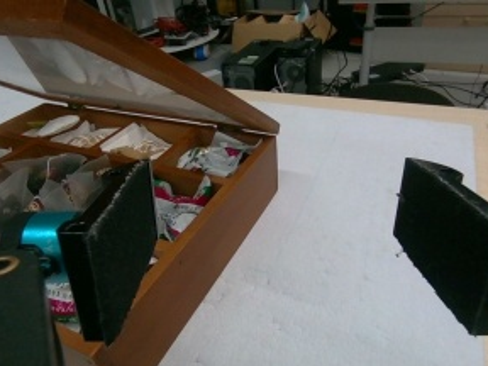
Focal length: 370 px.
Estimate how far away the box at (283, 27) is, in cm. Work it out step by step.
Physical size ≈ 70.1 cm
Opposite edges: (232, 33), (330, 22)
Apparent size = √((330 - 232)² + (33 - 22)²) = 99 px
Distance from the camera = focal length × physical size / apparent size = 370 × 70.1 / 99 = 262.0 cm
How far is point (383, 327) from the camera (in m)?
0.200
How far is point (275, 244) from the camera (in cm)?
25.9
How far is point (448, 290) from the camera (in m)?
0.088
